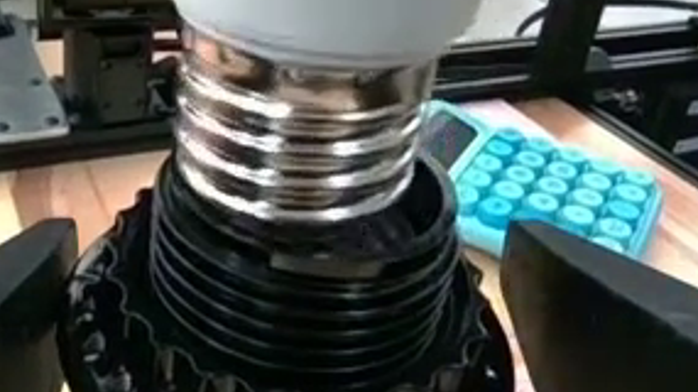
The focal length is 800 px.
(1) Which of the two, the black ribbed plastic socket seen at column 285, row 329 or the surface at column 628, row 162, is further from the camera? Answer in JSON.
Solution: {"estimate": "surface at column 628, row 162"}
(2) Tell me the distance from the viewpoint to the surface at column 542, row 74. [m] Roughly is fine. Answer in JSON.
Solution: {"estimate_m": 0.65}
(3) Tell me whether the surface at column 613, row 101 is closer to the camera than the surface at column 192, row 390. Answer in JSON.
Solution: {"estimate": false}
(4) What is the distance between the camera and the surface at column 77, row 319? [m] Roughly is fine. Answer in JSON.
Solution: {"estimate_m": 0.09}
